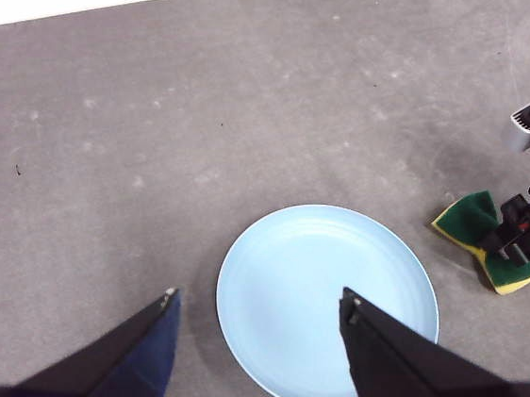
Query: If we only count the gripper's forward direction, how far is the sponge from the fingertips? Tell me briefly.
Result: 29.7 cm along the approach axis.
Query: How much approach distance remains between the fingertips and the light-blue plate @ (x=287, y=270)? Tell me briefly.
Result: About 26.6 cm, forward only.
Query: What is the lateral distance, with direction, from the gripper tips to the sponge? Tell me briefly.
Result: 21.7 cm right.
Query: The gripper must shift which way to line up with the light-blue plate, left or right? Tell me briefly.
Result: Right, no doubt.
